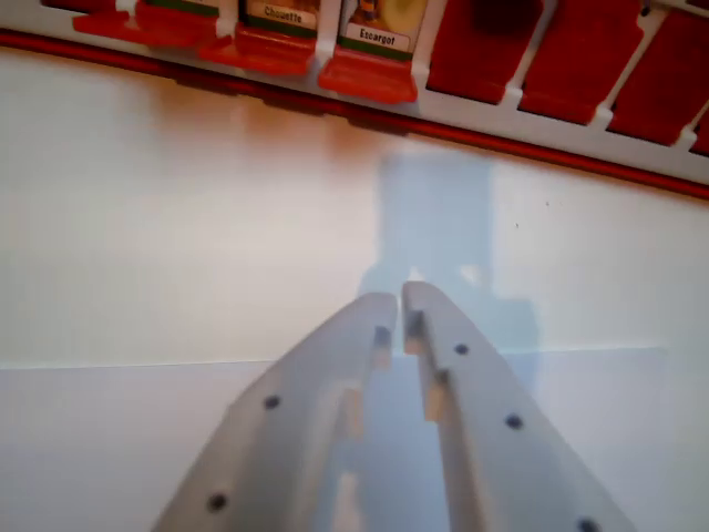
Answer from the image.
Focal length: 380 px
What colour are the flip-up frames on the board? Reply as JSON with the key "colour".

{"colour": "red"}

What depth would a depth sensor at the camera report for the point @ (x=166, y=222)?

13.9 centimetres.

Going by depth from the camera, is pixel (x=185, y=191) the nearer one relative to pixel (x=603, y=28)?

No.

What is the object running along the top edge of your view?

It is a game board with a row of flip-up frames, some of them holding picture cards.

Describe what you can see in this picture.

Your two grey gripper fingers point over a pale surface with a sheet of white paper on it, and a game board with flip-up frames and a few labelled picture cards lies beyond them.

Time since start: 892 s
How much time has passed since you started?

892 s have passed since the start.

Say whether pixel (x=90, y=334) is located less than 5 centimetres from the camera that shot this.

No.

